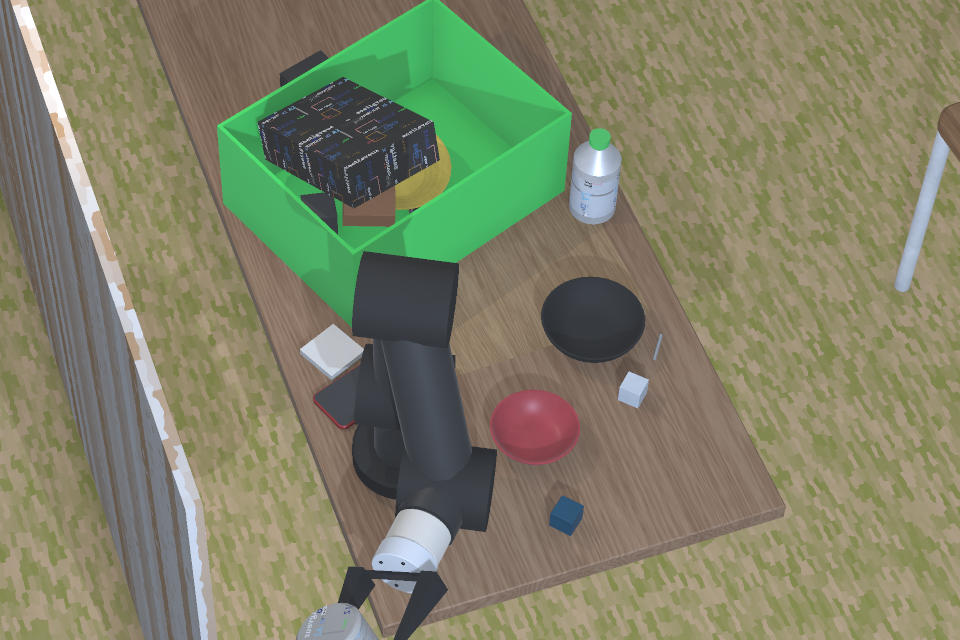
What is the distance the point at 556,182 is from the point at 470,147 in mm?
156

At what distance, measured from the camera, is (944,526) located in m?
4.047

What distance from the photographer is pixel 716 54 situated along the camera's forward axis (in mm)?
4693

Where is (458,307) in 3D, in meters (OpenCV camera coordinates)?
(-0.030, -0.018, 3.360)

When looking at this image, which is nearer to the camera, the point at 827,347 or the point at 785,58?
the point at 827,347

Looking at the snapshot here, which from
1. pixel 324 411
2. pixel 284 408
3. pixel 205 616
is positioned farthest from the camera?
pixel 284 408

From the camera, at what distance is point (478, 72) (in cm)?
349.8

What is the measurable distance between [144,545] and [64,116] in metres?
0.679

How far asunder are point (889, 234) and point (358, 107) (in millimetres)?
1435

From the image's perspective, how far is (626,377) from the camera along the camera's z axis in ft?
10.694

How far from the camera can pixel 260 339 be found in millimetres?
4236

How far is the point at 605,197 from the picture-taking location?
3.416m

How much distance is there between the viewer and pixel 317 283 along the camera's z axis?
10.971 feet

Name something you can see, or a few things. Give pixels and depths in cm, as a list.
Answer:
- tile (332, 351): 329.5 cm
- cube (633, 389): 324.8 cm

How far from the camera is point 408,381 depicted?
292.5cm

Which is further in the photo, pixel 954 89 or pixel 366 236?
pixel 954 89

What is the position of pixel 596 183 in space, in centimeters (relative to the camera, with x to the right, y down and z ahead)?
(16.6, -19.5, 338.7)

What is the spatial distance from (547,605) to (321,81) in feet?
3.338
